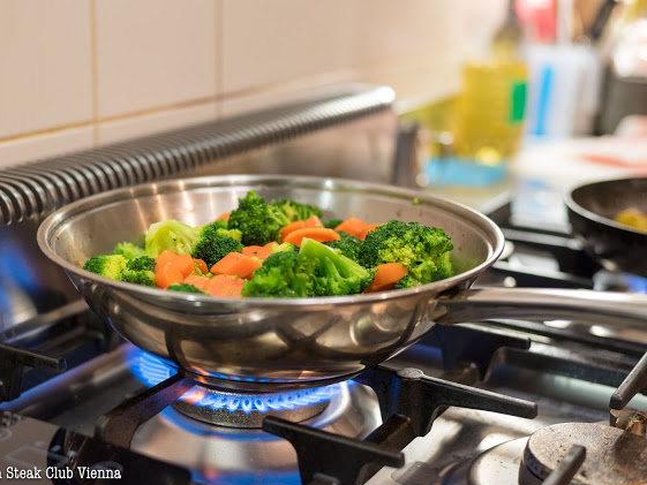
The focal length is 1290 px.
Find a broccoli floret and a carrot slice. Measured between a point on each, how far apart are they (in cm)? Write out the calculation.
Broccoli floret: pixel (409, 249), depth ≈ 76.4 cm
Carrot slice: pixel (311, 235), depth ≈ 81.6 cm
Offset across the image ≈ 5.7 cm
Depth offset = 81.6 − 76.4 = 5.2 cm
Distance = √(offset across the image² + depth offset²) = √(5.7² + 5.2²) = 7.7 cm
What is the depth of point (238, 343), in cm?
69.1
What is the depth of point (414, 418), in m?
0.770
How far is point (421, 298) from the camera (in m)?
0.702
